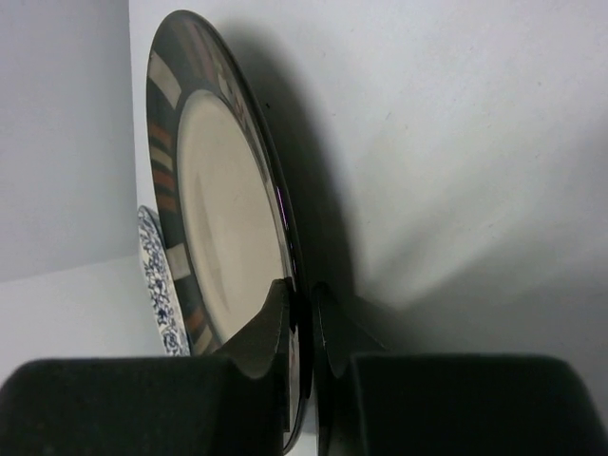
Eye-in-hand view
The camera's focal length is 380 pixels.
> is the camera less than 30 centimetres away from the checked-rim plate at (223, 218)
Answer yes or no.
yes
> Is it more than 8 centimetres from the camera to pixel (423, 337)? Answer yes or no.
yes
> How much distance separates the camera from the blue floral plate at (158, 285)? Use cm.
45
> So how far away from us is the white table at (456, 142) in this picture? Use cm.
8
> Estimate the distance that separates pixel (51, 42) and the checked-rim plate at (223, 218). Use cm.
37
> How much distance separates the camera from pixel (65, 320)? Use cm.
74
